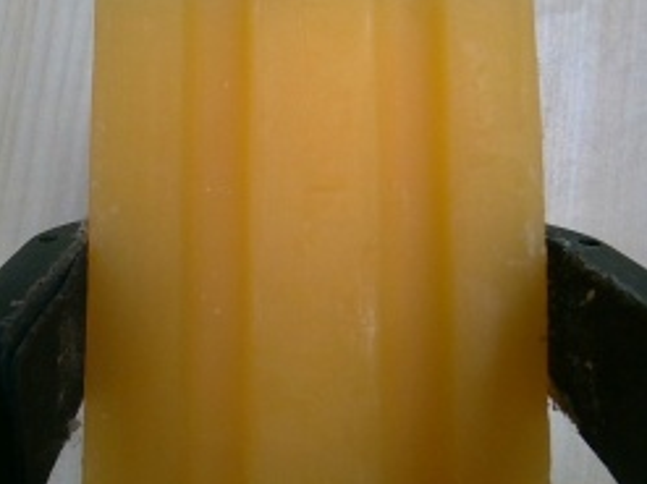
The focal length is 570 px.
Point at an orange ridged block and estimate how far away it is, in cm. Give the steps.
Position in the image: (315, 344)
Edges: (90, 251), (543, 251)
Span in pixels = 543 - 90 = 453 px
Actual span ≈ 6.3 cm
Depth = focal length · actual span / span in pixels = 570 · 6.3 / 453 = 7.9 cm
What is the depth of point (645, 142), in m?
0.171
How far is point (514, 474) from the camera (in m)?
0.074
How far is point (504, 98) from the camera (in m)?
0.079
